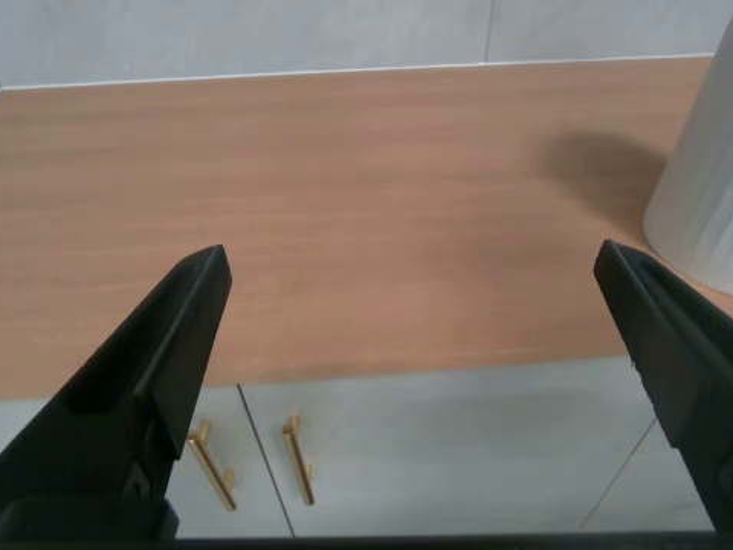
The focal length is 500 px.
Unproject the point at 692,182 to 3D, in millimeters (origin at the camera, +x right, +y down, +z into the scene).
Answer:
(260, -74, 392)

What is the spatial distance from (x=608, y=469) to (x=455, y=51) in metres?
0.657

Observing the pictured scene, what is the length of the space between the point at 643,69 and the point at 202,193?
72.6 centimetres

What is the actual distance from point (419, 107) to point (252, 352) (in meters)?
0.468

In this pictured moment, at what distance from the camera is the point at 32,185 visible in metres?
0.577

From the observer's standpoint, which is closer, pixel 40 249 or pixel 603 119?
pixel 40 249

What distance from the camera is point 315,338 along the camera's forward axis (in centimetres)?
38.7

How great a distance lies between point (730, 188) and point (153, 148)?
61.5 centimetres

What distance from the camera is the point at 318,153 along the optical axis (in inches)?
24.09

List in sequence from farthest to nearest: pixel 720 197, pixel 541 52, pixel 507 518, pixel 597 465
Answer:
pixel 541 52 → pixel 507 518 → pixel 597 465 → pixel 720 197

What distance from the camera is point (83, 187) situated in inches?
22.45

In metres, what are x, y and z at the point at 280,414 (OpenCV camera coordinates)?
(-0.072, 0.114, 0.407)

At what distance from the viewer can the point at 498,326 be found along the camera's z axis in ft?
1.281

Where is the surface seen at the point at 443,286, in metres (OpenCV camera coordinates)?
(0.065, 0.010, 0.427)

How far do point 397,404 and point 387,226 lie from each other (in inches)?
6.93

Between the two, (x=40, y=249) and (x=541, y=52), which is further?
(x=541, y=52)

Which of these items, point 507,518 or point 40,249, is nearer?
point 40,249

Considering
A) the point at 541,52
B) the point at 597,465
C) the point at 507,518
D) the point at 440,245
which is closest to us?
the point at 440,245

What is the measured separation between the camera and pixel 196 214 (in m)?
0.520

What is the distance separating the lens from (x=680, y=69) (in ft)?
2.636

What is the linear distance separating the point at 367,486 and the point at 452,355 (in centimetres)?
24.7

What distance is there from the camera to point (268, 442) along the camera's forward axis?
0.444 meters

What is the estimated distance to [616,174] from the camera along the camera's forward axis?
1.823ft
